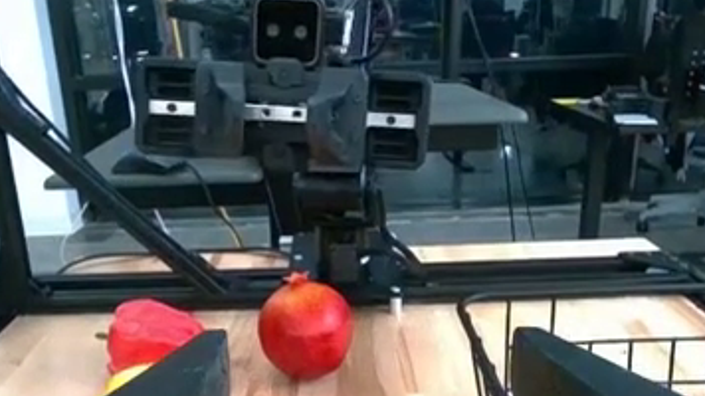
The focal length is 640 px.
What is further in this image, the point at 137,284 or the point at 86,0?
the point at 86,0

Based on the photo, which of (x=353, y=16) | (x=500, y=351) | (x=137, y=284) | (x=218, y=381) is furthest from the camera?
(x=137, y=284)

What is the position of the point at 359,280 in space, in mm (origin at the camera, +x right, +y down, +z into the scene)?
(7, 88, 680)

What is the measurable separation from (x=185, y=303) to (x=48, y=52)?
3.551m

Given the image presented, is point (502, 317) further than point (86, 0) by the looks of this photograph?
No

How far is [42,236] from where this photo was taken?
133.71 inches

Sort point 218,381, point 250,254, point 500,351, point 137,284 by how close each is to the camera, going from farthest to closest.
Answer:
point 250,254 > point 137,284 > point 500,351 > point 218,381

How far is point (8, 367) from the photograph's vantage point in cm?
56.6

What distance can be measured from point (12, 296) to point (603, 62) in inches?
135.07

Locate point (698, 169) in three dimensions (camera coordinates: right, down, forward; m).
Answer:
(1.791, -0.144, 3.422)

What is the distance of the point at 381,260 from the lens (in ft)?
2.282

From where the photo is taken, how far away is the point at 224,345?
3.95 inches

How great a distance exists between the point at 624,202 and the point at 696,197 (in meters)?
0.346

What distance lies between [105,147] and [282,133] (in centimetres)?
98.3

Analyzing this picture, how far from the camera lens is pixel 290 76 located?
0.395 meters

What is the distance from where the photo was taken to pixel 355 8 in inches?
17.04

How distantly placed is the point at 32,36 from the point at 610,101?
3.052m

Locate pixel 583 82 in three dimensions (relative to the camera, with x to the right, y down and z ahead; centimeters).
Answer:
(123.5, -61.7, 355.2)

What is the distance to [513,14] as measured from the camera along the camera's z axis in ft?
11.746

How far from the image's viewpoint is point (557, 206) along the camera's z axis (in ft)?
11.992

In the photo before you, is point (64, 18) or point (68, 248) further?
point (64, 18)

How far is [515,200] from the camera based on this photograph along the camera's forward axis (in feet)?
12.118

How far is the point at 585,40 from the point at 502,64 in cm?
46.7
